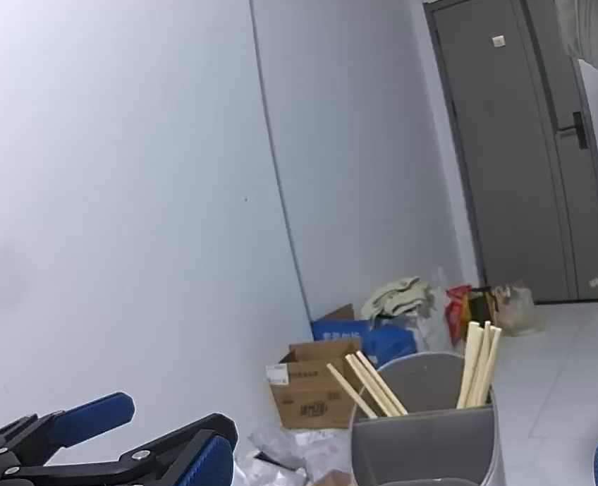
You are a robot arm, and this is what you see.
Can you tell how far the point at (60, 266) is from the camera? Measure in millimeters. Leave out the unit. 945
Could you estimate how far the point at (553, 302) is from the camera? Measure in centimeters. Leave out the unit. 223.9
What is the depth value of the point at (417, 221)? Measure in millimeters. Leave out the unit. 2206
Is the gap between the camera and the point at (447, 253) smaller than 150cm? nope
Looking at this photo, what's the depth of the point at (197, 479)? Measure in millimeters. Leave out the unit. 93
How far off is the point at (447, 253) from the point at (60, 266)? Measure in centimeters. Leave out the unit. 206.1
